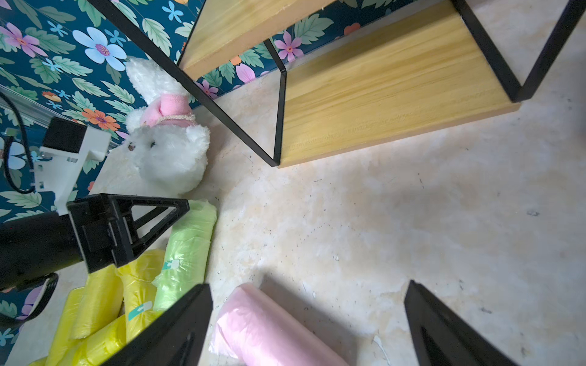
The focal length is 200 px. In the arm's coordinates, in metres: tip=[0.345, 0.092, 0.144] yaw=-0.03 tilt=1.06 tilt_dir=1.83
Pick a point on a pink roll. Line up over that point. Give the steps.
Pink roll: at (269, 326)
Where the gripper would land: (370, 302)
Gap right in the picture ≈ -0.085 m
Gap up in the picture ≈ -0.019 m
Picture right, in the arm's axes = (cos(yaw), sin(yaw)) = (cos(-0.03), sin(-0.03)) = (1.000, -0.030)
Picture up, in the arm's axes = (-sin(yaw), cos(yaw)) = (0.030, 1.000)
Move = gap right × picture right + gap up × picture up = -0.085 × (1.000, -0.030) + (-0.019) × (0.030, 1.000) = (-0.086, -0.016) m
Target = tip + move = (0.345, 0.092) + (-0.086, -0.016) = (0.259, 0.076) m
Distance to move = √((-0.086)² + (-0.016)²) = 0.087 m
Lined up before the move (within 0.02 m)? 0.087 ≥ 0.02, so no
